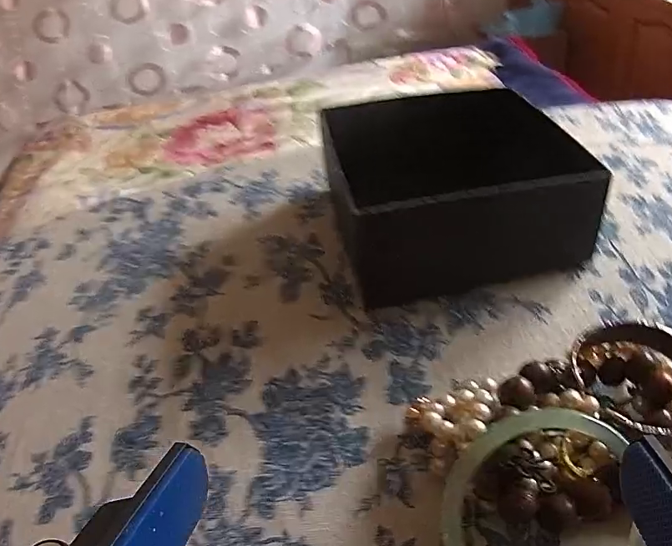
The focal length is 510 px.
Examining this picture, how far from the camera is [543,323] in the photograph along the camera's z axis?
0.228 m

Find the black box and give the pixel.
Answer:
(467, 192)

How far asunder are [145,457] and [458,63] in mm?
1400

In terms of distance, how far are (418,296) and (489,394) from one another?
78 mm

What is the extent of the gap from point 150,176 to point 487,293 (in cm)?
96.0

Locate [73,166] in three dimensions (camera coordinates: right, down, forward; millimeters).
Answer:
(-635, -256, 1098)

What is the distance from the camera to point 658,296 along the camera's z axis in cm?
22.9

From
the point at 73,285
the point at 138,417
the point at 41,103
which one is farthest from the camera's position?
the point at 41,103

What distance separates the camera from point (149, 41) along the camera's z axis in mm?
1814

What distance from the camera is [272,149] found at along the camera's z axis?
1059mm

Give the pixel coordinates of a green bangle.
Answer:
(542, 518)

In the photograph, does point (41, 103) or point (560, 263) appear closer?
point (560, 263)

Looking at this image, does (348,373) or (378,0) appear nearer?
(348,373)

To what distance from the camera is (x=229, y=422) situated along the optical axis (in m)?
0.209

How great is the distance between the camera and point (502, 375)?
0.209 meters

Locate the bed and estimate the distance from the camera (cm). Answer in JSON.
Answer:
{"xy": [250, 334], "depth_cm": 24.8}

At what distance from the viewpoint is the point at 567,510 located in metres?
0.143

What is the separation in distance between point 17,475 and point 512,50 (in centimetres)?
153.3

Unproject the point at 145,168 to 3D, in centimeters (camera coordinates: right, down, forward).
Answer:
(-43.0, -23.4, 108.1)

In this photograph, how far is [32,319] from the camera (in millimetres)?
282
